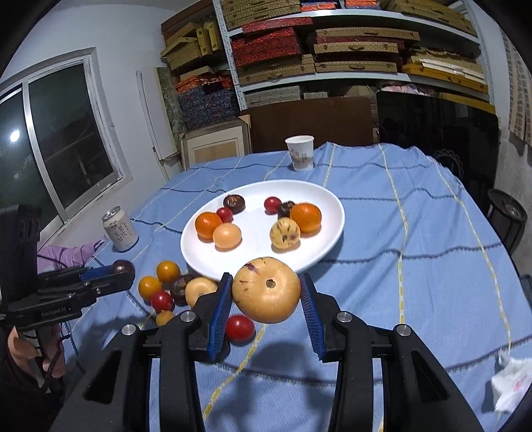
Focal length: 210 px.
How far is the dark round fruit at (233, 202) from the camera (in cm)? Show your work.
Physical size ≈ 4.2 cm
Edge pixels: (226, 196), (243, 210)
Size in pixels = √((243 − 226)² + (210 − 196)²) = 22 px
Depth = focal length × physical size ÷ size in pixels = 210 × 4.2 ÷ 22 = 40.1 cm
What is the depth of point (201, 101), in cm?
139.7
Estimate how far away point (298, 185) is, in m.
0.384
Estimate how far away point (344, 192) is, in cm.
39.2
